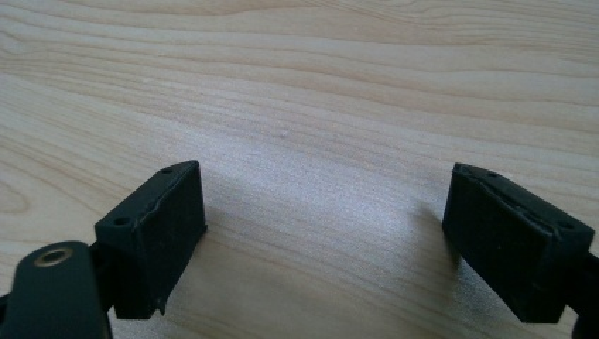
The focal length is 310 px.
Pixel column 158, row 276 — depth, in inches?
2.7in

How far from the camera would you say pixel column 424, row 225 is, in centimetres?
10.2cm

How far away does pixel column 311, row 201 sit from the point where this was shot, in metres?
0.106m

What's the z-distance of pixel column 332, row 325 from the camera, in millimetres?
88mm

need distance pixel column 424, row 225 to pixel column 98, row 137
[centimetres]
12.3cm

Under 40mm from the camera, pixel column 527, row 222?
No

